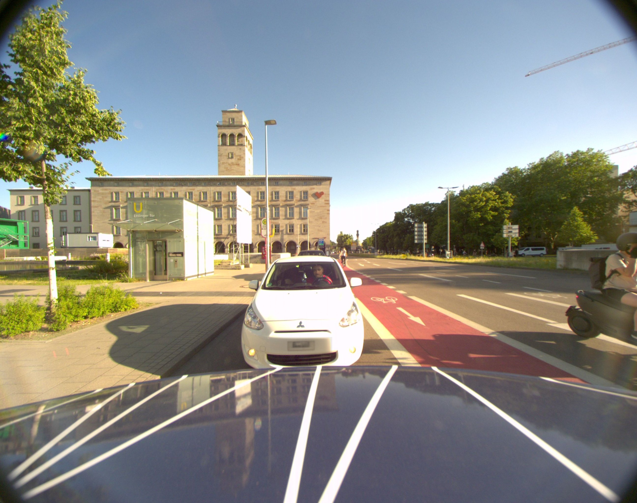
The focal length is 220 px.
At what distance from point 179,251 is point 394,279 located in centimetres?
1140

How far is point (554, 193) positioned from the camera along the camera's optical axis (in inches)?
2018

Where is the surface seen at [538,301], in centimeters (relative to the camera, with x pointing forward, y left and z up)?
(658, -643, -140)

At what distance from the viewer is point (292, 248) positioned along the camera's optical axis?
59.8 m

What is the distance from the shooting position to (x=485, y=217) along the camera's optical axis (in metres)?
53.2

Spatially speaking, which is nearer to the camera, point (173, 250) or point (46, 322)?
point (46, 322)

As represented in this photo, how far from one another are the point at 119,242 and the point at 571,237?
3493 inches

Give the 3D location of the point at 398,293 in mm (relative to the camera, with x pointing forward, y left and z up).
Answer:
(8352, -2950, -1483)

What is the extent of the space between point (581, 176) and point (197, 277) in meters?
83.1

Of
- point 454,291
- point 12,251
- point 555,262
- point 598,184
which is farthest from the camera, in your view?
point 598,184

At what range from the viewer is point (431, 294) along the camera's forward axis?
808cm

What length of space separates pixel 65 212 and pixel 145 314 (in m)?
82.1

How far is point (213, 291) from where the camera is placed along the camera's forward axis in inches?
359

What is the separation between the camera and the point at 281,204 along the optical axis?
182 feet

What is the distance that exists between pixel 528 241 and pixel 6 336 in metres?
103

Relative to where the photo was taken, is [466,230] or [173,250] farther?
[466,230]

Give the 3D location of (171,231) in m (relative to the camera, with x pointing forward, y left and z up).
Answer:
(11.14, 7.40, 1.11)

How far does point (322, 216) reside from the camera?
184 feet

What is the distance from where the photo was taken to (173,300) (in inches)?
295

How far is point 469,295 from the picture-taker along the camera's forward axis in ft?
25.5

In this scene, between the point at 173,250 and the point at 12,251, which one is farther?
the point at 12,251

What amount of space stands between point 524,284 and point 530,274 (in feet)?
14.4

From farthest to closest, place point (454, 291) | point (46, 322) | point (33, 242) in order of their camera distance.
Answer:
point (33, 242) > point (454, 291) > point (46, 322)
